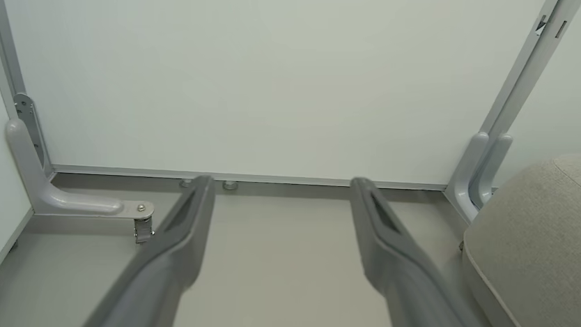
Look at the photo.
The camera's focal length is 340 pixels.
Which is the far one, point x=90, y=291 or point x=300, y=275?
point x=300, y=275
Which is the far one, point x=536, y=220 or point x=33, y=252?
point x=33, y=252
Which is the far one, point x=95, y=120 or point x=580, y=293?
point x=95, y=120
